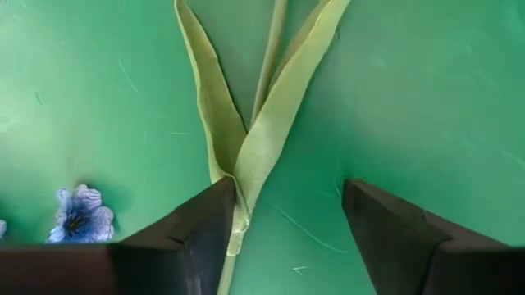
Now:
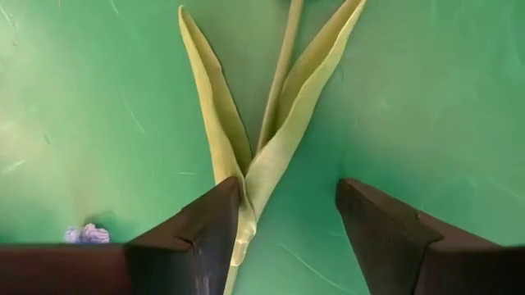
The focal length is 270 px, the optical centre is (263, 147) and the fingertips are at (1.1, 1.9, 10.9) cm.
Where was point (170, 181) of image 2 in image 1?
[163, 142]
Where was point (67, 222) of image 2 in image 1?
[60, 183]
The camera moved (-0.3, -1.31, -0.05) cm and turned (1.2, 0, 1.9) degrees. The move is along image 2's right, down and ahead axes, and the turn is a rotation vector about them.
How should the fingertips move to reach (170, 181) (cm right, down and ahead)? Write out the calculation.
Match in image 1: (163, 142)
Lens distortion: small
Without the rotation = (163, 142) rotated by (-1.2, 0, -1.9) degrees = (163, 151)
Disparity in y = 151 - 181 = -30 px
Pixels from centre = 151 - 147 = 4 px
Depth = (focal length * move down - pixels from centre * move ahead) / disparity = (270 * (-1.31) - 4 * (-0.05)) / (-30) = (-353.7 - (-0.2)) / (-30) = -353.5 / (-30) = 11.8 cm
Right of the camera = (x - centre x) * depth / focal length = (170 - 263) * 11.8 / 270 = -4.1 cm
Down from the camera = (y - centre y) * depth / focal length = (181 - 147) * 11.8 / 270 = 1.5 cm
Offset = (right, down, depth) - fingertips = (-4.1, 1.5, 11.8) - (1.1, 1.9, 10.9) = (-5.2, -0.4, 0.9) cm
Between the fingers? no
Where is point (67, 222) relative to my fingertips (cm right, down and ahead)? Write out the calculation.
Match in image 1: (60, 183)
Lens distortion: small
Without the rotation = (60, 183) rotated by (-1.2, 0, -1.9) degrees = (61, 196)
Disparity in y = 196 - 222 = -26 px
Pixels from centre = 196 - 147 = 49 px
Depth = (focal length * move down - pixels from centre * move ahead) / disparity = (270 * (-1.31) - 49 * (-0.05)) / (-26) = (-353.7 - (-2.45)) / (-26) = -351.25 / (-26) = 13.5 cm
Right of the camera = (x - centre x) * depth / focal length = (67 - 263) * 13.5 / 270 = -9.8 cm
Down from the camera = (y - centre y) * depth / focal length = (222 - 147) * 13.5 / 270 = 3.8 cm
Offset = (right, down, depth) - fingertips = (-9.8, 3.8, 13.5) - (1.1, 1.9, 10.9) = (-10.9, 1.9, 2.6) cm
Between the fingers? no
